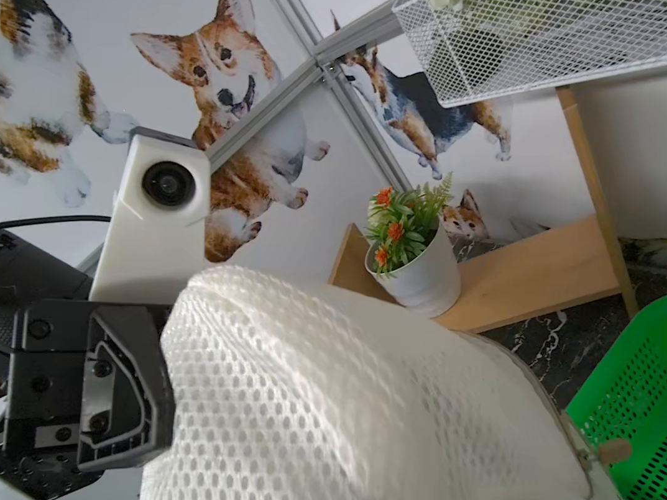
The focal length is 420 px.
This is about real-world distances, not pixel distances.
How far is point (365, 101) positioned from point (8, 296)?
682 mm

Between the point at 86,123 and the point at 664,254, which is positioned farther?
the point at 86,123

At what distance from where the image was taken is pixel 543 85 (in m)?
0.362

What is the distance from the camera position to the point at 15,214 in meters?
0.676

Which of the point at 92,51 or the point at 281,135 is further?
the point at 281,135

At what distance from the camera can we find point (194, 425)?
150mm

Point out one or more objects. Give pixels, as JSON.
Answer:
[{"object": "mesh", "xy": [340, 425]}]

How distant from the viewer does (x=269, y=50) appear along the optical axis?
2.633 feet

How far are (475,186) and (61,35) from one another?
66.4 cm

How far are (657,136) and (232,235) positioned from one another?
67.0cm

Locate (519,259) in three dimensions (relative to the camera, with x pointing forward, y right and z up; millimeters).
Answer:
(599, 284, -14)

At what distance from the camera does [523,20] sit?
13.40 inches

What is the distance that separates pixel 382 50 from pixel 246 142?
28.1 cm

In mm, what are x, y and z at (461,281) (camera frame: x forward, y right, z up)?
(633, 204, -47)

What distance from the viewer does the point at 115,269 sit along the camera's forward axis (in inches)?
8.89

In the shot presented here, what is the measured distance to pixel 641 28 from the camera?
27.8cm

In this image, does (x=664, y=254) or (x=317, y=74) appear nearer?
(x=664, y=254)

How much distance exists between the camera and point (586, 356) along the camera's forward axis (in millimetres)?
497
